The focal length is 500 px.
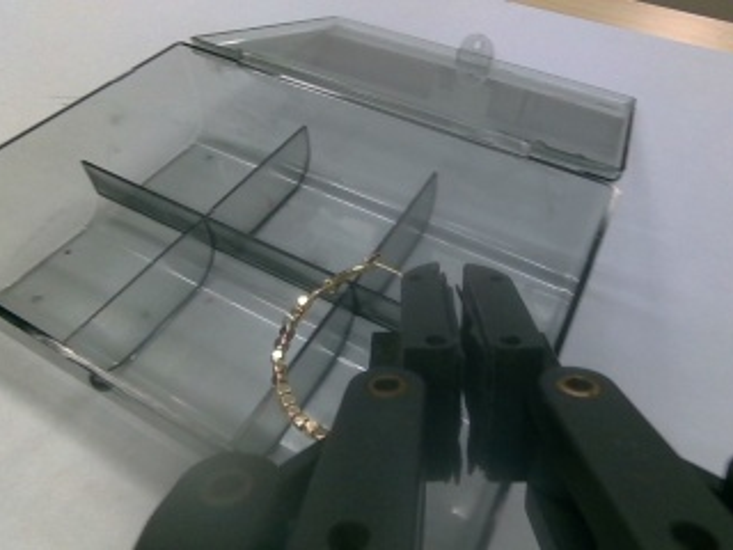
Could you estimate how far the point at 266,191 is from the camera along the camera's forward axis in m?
0.20

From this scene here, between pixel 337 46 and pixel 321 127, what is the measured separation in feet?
0.37

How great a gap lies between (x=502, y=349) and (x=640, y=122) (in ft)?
0.74

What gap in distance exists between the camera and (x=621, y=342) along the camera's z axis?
0.17 m

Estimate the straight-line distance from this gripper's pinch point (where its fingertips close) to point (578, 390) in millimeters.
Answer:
46

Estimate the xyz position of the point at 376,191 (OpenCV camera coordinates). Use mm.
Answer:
(5, -35, 208)

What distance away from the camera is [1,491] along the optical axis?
145 mm

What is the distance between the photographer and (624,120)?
0.793 ft

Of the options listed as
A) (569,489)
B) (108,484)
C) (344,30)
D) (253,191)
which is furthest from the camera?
(344,30)

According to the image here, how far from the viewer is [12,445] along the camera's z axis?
15.3 centimetres

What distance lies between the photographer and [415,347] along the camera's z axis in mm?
77

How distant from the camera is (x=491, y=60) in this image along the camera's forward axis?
0.28m

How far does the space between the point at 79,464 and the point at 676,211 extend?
23.7 centimetres

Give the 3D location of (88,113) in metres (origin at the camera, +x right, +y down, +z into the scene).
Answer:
(-0.100, -0.059, 0.188)

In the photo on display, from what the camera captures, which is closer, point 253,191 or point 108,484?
point 108,484

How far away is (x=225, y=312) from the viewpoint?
0.583ft

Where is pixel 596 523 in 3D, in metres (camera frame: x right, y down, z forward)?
(0.025, 0.027, 0.051)

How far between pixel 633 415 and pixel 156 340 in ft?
0.50

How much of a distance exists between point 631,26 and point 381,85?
0.22 meters

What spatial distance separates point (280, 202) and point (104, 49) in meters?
0.17

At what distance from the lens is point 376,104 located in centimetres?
18.4

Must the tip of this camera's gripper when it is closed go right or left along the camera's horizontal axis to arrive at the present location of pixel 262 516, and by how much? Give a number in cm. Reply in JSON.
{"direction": "left", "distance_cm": 2.9}

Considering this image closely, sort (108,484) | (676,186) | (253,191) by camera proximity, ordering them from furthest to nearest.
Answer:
(676,186), (253,191), (108,484)

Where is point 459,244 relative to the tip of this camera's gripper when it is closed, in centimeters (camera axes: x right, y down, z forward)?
(1.8, -1.8, 8.0)

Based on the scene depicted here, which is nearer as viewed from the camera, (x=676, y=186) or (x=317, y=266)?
(x=317, y=266)

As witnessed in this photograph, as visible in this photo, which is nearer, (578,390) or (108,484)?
(578,390)

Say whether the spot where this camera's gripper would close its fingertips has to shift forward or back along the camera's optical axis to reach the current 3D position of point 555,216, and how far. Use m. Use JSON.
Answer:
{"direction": "forward", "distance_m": 0.059}
